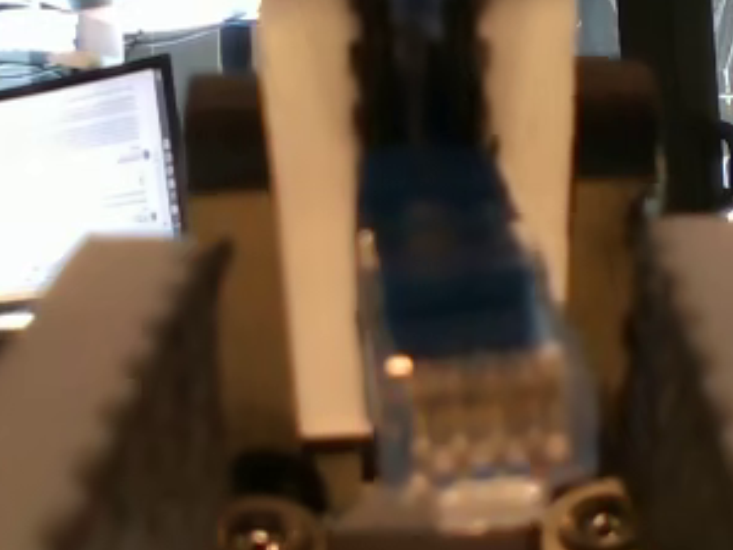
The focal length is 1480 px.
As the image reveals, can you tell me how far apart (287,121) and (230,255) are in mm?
15

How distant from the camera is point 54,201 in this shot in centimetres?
215.3

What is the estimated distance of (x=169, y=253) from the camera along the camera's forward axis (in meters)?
0.093

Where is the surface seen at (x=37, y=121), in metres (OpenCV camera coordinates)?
(-0.471, -0.221, 2.170)

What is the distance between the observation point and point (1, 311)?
2.209 meters

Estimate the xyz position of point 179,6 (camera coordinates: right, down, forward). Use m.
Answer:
(-0.259, -0.373, 2.085)

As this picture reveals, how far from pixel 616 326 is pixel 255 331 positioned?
0.030 meters

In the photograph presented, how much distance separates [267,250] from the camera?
124mm

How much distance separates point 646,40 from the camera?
2.457 meters

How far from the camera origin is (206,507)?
9.6 cm

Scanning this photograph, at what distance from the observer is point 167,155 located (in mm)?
2043

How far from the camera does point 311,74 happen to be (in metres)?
0.115

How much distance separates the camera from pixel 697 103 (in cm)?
246.2

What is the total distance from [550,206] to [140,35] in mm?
2196

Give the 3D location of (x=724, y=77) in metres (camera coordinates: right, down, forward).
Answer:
(0.651, -0.360, 2.677)

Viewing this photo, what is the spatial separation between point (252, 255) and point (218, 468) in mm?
30
